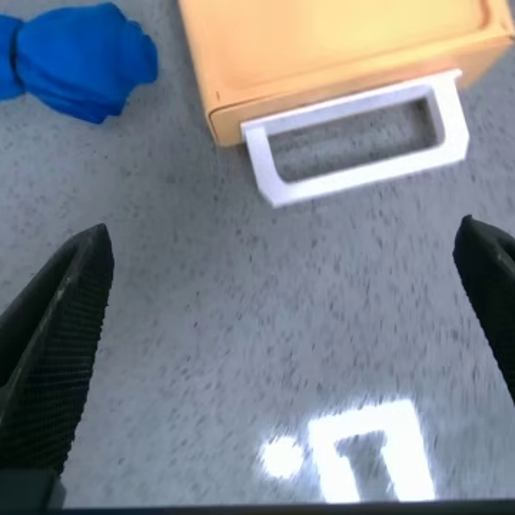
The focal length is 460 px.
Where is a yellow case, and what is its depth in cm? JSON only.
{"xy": [289, 55], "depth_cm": 28.7}
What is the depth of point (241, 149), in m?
0.359
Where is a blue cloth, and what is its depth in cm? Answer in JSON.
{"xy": [76, 56], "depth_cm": 32.5}
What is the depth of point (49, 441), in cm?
8.0
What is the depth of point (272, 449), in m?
0.339
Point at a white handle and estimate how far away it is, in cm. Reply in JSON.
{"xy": [435, 86], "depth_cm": 31.1}
